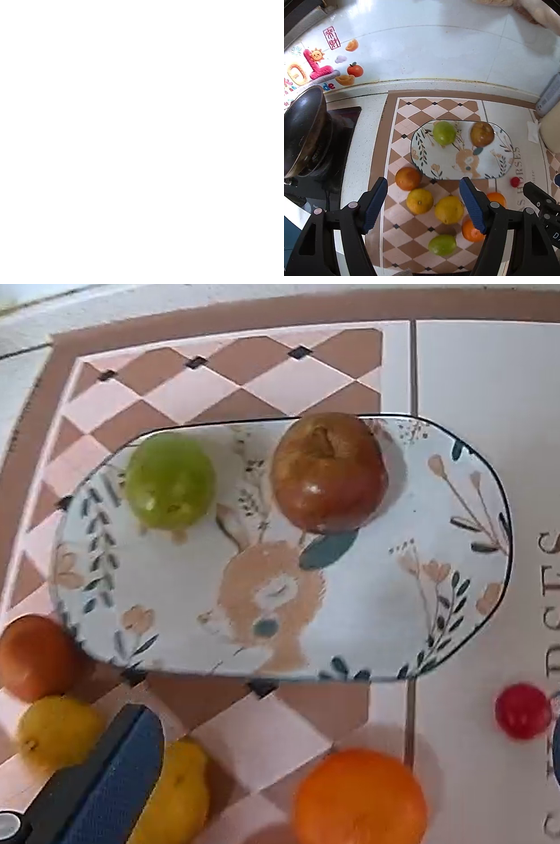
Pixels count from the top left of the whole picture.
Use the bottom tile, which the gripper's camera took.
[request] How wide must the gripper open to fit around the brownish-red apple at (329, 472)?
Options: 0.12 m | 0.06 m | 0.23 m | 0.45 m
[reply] 0.06 m
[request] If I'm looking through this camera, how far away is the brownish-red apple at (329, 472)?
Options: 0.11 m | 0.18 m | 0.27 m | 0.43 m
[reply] 0.27 m
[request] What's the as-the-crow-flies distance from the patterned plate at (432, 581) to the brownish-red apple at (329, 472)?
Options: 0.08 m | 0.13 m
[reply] 0.08 m
